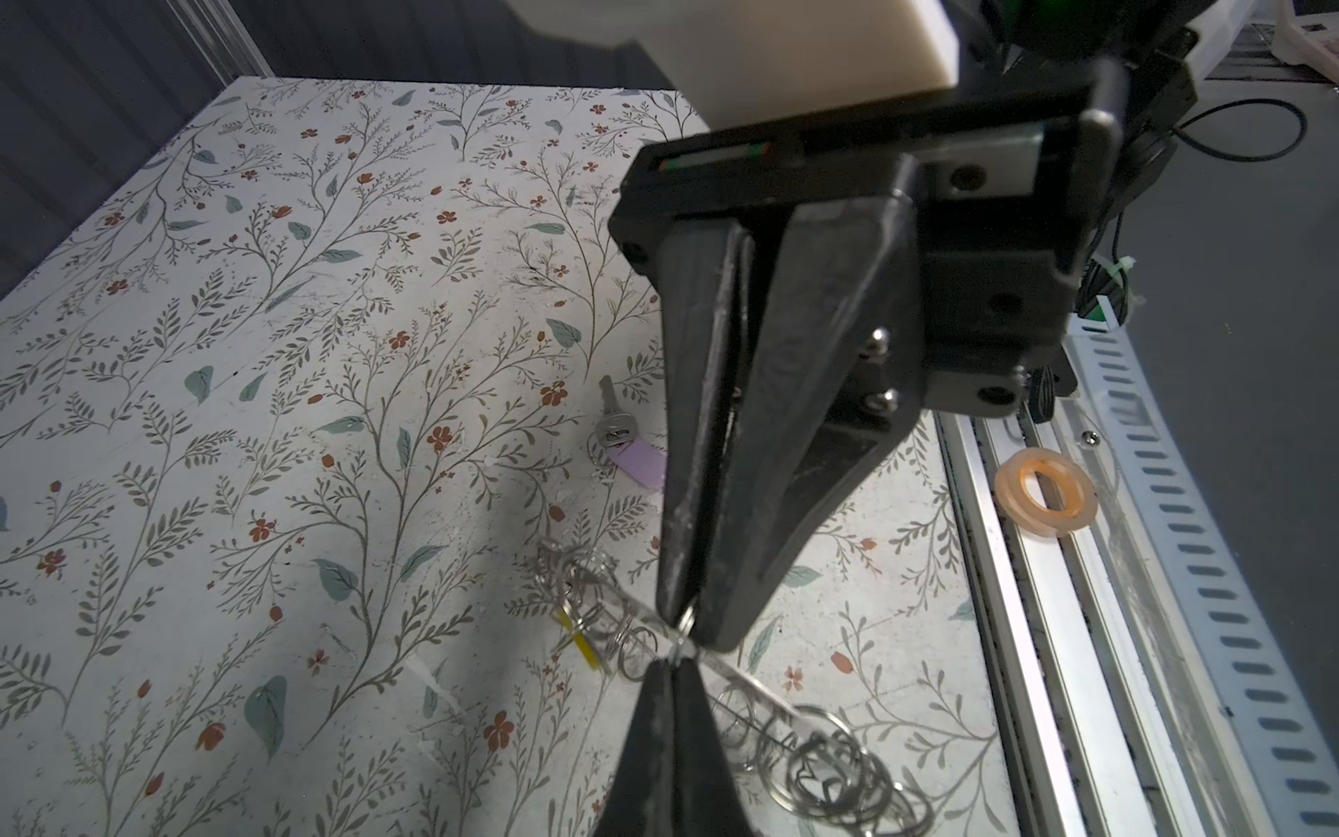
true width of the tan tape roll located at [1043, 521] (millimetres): 51
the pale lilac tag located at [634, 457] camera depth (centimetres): 28.8
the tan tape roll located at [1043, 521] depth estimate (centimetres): 25.8
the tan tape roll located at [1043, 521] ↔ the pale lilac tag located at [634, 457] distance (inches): 9.1
